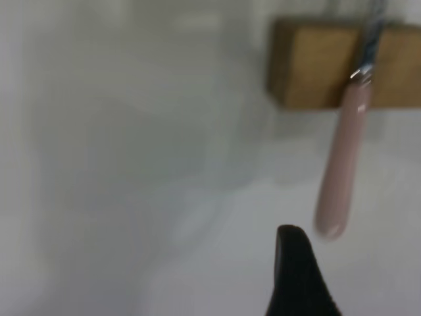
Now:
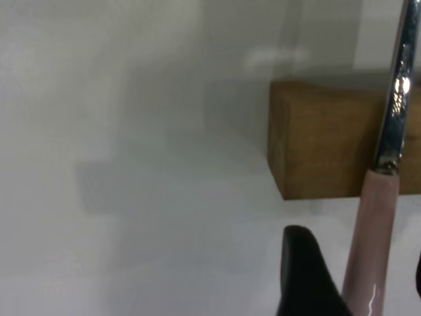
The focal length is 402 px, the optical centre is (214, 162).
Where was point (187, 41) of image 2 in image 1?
out of view
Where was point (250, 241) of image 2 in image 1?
[250, 155]
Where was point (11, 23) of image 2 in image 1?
out of view
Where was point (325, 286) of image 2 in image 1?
on the gripper
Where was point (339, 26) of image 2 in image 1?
out of view
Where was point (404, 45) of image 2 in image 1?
out of view
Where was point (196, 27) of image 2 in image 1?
out of view
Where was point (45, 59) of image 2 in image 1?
out of view
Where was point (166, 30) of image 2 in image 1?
out of view
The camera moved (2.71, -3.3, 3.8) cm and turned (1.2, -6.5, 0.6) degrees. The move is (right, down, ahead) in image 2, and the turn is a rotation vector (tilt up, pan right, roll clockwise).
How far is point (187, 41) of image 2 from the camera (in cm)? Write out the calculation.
Match in image 1: out of view, so can't triangulate
Estimated depth ≈ 13.7 cm
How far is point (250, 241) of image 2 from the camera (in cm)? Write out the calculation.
Match in image 1: (250, 155)
Lens distortion: small
With the camera's turn undone = (250, 155) rotated by (-1.2, 6.5, -0.6) degrees = (297, 163)
Disparity in y = 163 − 241 = -78 px
Pixels from centre = 163 − 162 = 1 px
Depth = (focal length × move down − pixels from centre × move ahead) / disparity = (402 × (-3.3) − 1 × 3.8) / (-78) = (-1326.6 − 3.8) / (-78) = -1330.4 / (-78) = 17.1 cm
